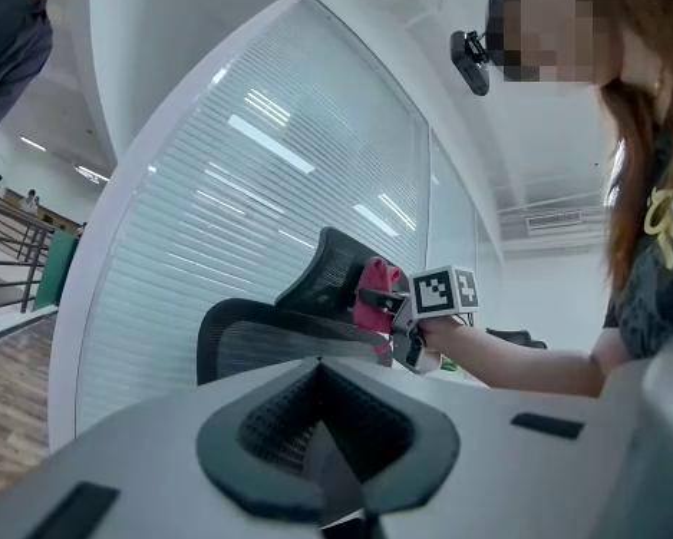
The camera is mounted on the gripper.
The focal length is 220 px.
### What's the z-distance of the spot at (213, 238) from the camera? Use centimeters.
About 40.5 cm from the camera.

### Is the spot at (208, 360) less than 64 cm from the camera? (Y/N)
Y

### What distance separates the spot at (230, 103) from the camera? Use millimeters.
The camera is 412 mm from the spot at (230, 103).

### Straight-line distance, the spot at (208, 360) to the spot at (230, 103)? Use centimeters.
57.7 cm or so.

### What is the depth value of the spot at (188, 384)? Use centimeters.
About 35.2 cm from the camera.

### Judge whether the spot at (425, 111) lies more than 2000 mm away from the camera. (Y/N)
N

